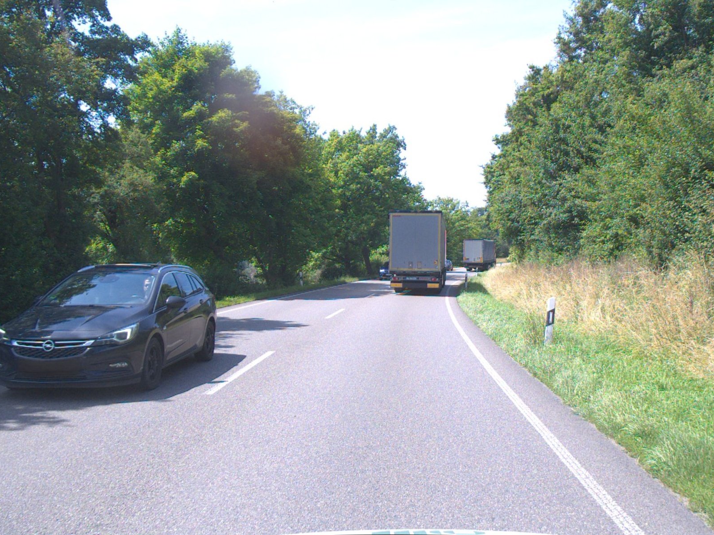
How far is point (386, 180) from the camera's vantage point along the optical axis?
2476 inches

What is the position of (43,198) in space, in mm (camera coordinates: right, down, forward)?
(-8040, -1704, 18916)

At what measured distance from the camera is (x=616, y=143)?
25.6 meters

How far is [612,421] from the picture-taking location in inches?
264

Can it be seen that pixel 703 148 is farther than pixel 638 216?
No

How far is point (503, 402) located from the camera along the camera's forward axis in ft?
26.7

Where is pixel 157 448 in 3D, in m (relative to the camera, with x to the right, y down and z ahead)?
(-1.66, 1.43, 6.09)

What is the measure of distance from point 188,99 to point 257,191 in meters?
5.11

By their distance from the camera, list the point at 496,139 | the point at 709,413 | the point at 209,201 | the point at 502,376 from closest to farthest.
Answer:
1. the point at 709,413
2. the point at 502,376
3. the point at 209,201
4. the point at 496,139

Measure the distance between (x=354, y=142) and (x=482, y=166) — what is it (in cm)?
1175

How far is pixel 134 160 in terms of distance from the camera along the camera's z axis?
29.4 metres

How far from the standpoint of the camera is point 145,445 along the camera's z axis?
6.19 meters

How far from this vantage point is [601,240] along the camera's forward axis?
26.0 metres

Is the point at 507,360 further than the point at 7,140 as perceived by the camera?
No

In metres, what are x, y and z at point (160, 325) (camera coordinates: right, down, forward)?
(-2.54, 0.71, 9.47)

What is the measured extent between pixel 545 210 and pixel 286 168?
13053mm

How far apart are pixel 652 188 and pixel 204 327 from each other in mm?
14602

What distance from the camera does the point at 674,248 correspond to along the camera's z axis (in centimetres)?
1779

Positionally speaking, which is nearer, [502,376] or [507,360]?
[502,376]

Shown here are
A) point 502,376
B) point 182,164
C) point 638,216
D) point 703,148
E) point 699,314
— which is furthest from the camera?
point 182,164

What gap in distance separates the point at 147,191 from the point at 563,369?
2068 centimetres

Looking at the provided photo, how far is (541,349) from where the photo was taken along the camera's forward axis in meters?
11.2

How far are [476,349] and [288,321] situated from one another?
7.10 metres
